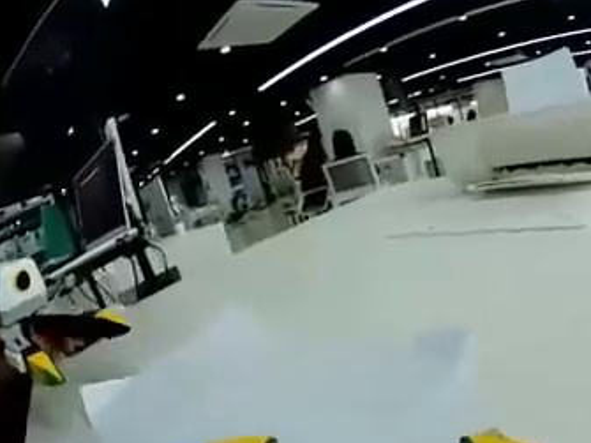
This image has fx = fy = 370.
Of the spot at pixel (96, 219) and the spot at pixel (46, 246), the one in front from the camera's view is the spot at pixel (96, 219).
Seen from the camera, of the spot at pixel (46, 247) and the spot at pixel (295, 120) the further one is the spot at pixel (295, 120).
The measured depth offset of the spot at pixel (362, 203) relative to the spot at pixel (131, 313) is 0.4 m.
